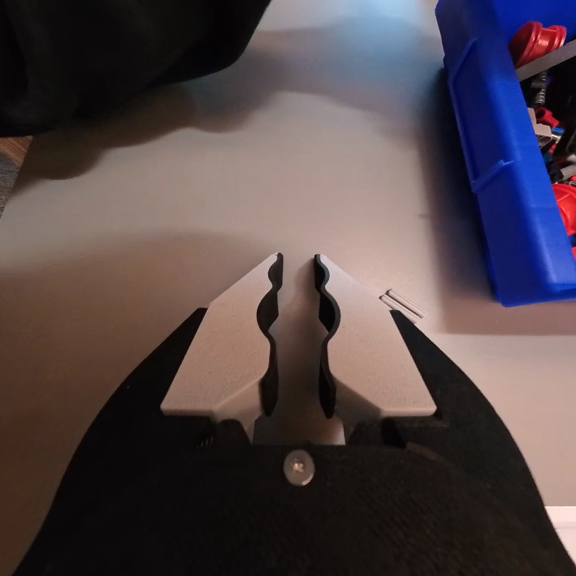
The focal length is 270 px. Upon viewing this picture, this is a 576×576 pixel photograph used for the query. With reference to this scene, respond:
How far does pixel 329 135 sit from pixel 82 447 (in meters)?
0.195

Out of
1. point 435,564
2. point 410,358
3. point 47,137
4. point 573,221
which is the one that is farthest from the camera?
point 47,137

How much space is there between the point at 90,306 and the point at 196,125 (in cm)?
13.1

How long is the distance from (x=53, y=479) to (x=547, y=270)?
0.754 feet

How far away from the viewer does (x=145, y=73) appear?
0.454 ft

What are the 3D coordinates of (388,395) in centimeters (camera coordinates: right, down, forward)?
(2.5, 2.6, 6.6)

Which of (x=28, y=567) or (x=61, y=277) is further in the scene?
(x=61, y=277)

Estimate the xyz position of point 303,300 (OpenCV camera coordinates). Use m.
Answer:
(0.009, 0.006, 0.149)

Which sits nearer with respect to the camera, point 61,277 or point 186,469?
point 186,469

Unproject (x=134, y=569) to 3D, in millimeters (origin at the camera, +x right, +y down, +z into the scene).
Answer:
(-22, 40, 41)

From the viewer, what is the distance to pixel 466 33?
0.464ft

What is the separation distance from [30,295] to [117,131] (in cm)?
11.4

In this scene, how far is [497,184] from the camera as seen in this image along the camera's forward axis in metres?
0.122

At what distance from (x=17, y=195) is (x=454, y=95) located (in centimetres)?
26.9

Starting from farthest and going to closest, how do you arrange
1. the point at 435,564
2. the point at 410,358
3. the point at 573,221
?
the point at 573,221 → the point at 410,358 → the point at 435,564

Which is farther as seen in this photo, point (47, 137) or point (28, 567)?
point (47, 137)

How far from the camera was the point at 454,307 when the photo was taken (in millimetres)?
147

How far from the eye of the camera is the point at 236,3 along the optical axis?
4.81 inches

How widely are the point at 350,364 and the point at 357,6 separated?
29.0cm

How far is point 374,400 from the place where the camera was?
0.065 m

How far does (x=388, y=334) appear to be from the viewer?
3.26 inches

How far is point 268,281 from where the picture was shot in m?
0.108

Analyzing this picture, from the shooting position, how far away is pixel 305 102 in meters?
0.185
